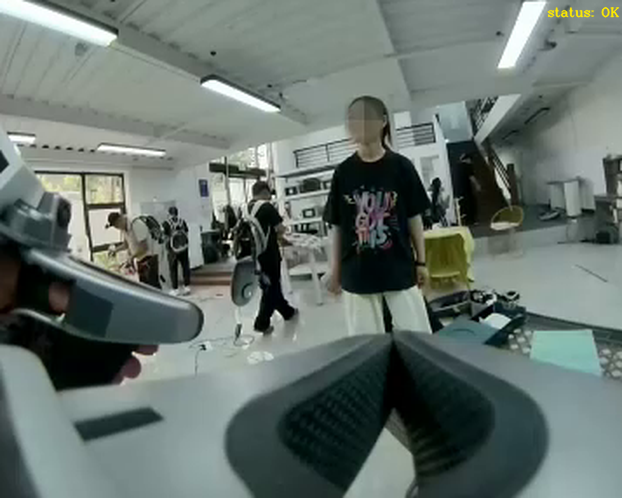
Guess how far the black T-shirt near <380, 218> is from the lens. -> Roughly 1.13 m.
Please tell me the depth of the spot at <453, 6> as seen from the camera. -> Roughly 1.59 m.
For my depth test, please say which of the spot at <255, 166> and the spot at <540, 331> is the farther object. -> The spot at <255, 166>.
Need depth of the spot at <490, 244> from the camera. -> Roughly 3.63 m.
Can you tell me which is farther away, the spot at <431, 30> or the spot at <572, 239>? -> The spot at <572, 239>.
